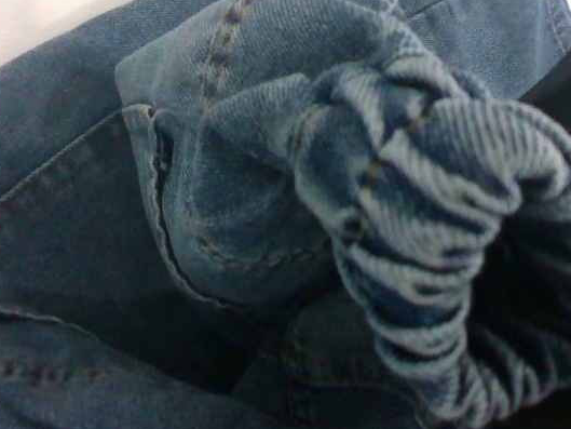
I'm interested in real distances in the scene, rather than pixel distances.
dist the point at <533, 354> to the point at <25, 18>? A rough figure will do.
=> approximately 23 cm
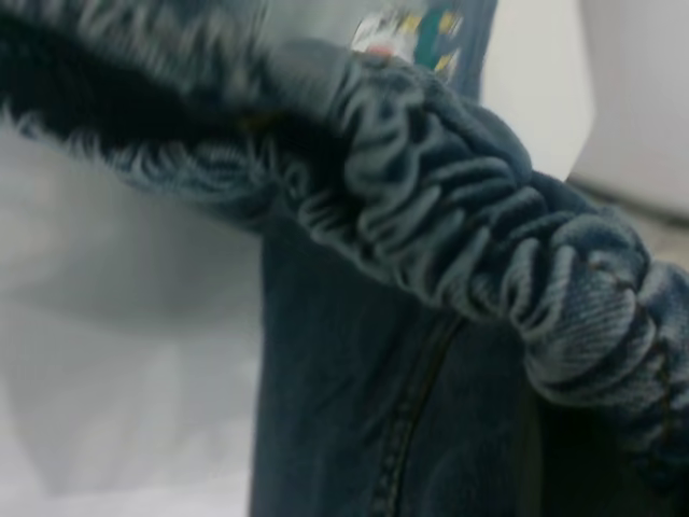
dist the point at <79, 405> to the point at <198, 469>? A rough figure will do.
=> approximately 13 cm
